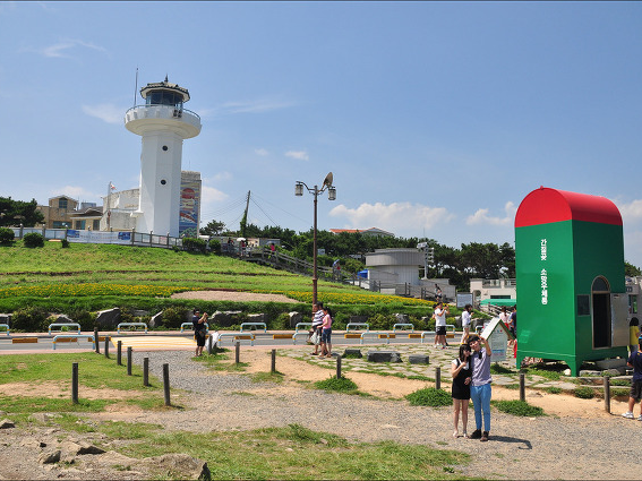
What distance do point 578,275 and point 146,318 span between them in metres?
20.1

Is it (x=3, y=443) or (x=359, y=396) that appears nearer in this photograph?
(x=3, y=443)

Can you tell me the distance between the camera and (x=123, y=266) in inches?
1547

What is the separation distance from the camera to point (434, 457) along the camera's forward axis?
7.43m

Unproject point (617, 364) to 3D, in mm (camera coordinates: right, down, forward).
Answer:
(8391, 3526, 13904)

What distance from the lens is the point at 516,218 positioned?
1543cm

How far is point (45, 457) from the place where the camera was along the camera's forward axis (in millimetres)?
6370

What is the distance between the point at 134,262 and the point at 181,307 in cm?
1671

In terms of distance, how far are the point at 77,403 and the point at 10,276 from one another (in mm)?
26053

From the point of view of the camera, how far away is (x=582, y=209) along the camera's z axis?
13959 mm

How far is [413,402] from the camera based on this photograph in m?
11.5

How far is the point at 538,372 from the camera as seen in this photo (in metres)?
14.2

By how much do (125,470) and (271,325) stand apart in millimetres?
21355

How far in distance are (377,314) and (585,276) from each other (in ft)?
54.6

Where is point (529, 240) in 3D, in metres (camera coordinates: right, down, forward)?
(6.31, 0.00, 14.97)

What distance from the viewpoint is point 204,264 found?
4421 cm

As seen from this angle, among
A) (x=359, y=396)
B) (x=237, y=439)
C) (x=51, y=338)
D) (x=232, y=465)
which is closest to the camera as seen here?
(x=232, y=465)

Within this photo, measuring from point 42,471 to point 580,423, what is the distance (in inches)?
366

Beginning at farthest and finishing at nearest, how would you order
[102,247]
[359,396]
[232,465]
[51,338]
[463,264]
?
1. [463,264]
2. [102,247]
3. [51,338]
4. [359,396]
5. [232,465]

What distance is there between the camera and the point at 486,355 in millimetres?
8456

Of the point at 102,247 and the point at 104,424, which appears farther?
the point at 102,247

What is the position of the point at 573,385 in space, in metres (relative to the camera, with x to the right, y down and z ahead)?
(6.40, 3.68, 12.50)

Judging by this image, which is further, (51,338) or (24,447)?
(51,338)
